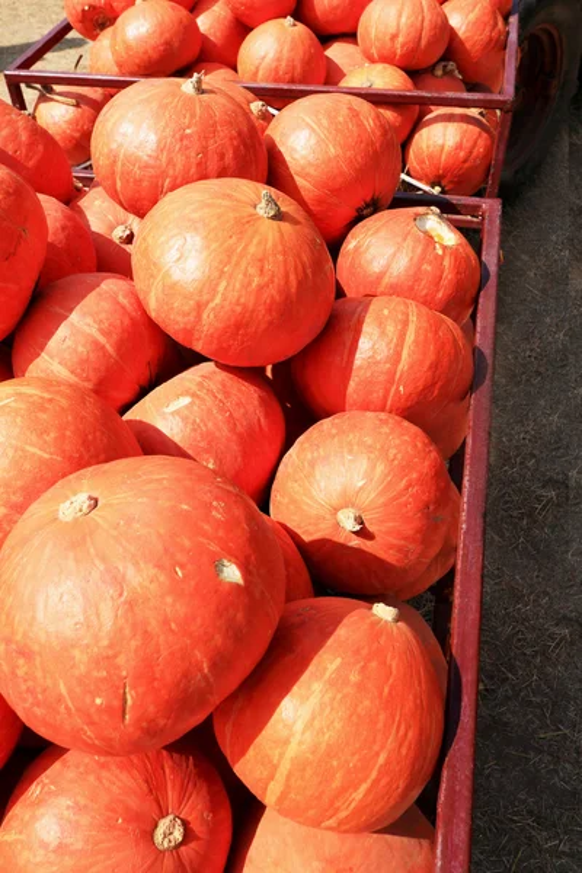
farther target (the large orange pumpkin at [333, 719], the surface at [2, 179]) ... the surface at [2, 179]
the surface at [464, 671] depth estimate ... 4.3 feet
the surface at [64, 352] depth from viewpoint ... 5.2 feet
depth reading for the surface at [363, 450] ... 5.0 feet
